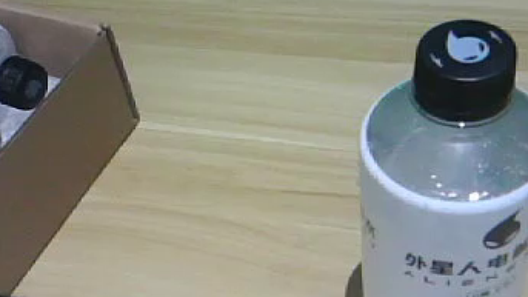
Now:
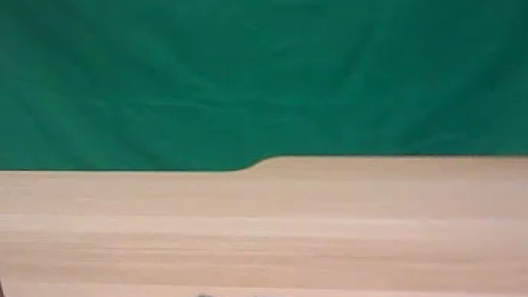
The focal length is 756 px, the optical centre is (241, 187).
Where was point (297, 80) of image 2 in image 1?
out of view
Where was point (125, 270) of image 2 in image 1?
[256, 36]
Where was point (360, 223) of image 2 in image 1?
out of view
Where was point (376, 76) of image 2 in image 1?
out of view
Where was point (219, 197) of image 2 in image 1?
out of view
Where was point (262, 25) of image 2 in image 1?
out of view
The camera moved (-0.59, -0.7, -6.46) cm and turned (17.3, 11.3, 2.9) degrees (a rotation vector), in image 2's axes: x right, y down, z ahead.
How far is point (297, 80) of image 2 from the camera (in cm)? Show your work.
Match in image 1: out of view, so can't triangulate
Depth ≈ 100.3 cm
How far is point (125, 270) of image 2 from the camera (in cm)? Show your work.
Match in image 1: (256, 36)
Lens distortion: small
Corrected for the turn = (256, 36) rotated by (-17.3, -11.3, -2.9) degrees = (103, 270)
Disparity in x = 103 − 125 = -22 px
Pixels from centre = 103 − 241 = -138 px
Depth = (focal length × move right − pixels from centre × move ahead) ÷ disparity = (756 × (-0.59) − (-138) × (-6.46)) ÷ (-22) = (-446.04 − 891.48) ÷ (-22) = -1337.52 ÷ (-22) = 60.8 cm
